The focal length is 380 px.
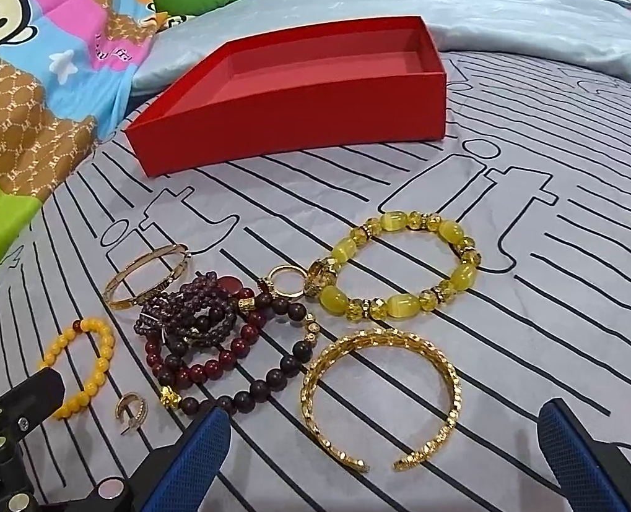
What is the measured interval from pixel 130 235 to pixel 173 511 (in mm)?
218

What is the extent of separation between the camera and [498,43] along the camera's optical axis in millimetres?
371

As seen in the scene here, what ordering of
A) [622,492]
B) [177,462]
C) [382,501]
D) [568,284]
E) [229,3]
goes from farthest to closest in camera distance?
1. [229,3]
2. [568,284]
3. [382,501]
4. [177,462]
5. [622,492]

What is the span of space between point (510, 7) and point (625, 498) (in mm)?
687

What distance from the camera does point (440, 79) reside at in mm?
214

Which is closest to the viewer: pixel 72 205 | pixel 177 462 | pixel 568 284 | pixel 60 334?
pixel 177 462

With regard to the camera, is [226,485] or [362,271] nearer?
[226,485]

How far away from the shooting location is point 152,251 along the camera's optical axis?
0.23m

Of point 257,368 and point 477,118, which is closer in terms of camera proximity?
point 257,368

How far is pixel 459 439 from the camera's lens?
11.8cm

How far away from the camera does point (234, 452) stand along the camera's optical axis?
0.13 m

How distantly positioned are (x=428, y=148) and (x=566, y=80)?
231 millimetres

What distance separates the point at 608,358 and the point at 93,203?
0.38m

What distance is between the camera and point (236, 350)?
161 millimetres

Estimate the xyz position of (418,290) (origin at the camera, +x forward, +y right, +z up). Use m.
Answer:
(0.167, 0.046, -0.015)

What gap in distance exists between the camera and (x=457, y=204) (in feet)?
0.66

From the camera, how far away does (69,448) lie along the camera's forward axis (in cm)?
14.7

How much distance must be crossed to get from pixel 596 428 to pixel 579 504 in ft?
0.19

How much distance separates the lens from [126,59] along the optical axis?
1.829 feet

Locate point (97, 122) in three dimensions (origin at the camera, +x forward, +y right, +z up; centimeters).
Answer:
(45.0, -30.9, 19.1)

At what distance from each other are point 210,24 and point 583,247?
2.549ft

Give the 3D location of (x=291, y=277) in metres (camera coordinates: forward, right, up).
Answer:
(0.189, -0.012, -0.010)

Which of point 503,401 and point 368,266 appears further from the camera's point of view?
point 368,266
